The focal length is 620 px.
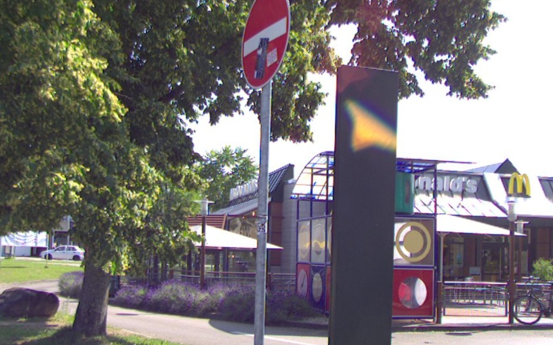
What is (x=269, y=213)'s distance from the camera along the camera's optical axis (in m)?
3.72

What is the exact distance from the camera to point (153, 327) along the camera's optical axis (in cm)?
1269

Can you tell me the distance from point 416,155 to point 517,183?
14903 millimetres

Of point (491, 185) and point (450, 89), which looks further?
point (491, 185)

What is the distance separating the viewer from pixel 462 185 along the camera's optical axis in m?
26.9

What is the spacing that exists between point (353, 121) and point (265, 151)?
1.43 m

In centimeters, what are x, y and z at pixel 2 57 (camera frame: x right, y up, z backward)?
(-201, 81, -447)

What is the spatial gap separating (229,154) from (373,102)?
40631 mm

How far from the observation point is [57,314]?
1101cm

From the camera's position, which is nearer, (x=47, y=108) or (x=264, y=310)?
(x=47, y=108)

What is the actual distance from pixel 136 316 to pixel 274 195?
40.3 ft

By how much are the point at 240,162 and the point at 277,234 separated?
42176 mm

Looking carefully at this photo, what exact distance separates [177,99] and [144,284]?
464 inches

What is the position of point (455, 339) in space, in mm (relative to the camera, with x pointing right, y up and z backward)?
(3683, -3318, -12867)

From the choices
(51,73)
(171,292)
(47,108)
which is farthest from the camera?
(171,292)

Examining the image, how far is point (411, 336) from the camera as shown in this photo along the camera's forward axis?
43.4ft

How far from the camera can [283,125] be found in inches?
362

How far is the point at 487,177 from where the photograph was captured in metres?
28.3

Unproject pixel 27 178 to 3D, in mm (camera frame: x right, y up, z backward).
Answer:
(-1616, -32, -3920)

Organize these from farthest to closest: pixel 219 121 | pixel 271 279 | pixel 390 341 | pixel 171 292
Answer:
1. pixel 171 292
2. pixel 390 341
3. pixel 219 121
4. pixel 271 279

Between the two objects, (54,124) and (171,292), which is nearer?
(54,124)

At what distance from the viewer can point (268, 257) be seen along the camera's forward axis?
147 inches

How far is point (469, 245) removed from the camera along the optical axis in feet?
90.7
